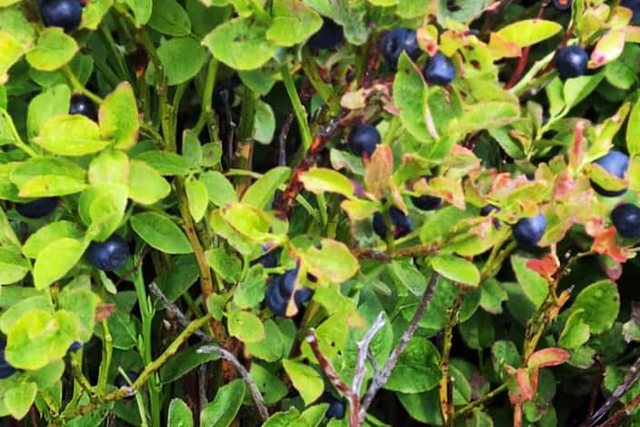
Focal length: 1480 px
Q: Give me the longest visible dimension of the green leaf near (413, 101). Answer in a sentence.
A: The estimate for the length of the green leaf near (413, 101) is 17 mm.
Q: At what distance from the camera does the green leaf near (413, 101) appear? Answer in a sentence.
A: Measured from the camera, the green leaf near (413, 101) is 278 mm away.
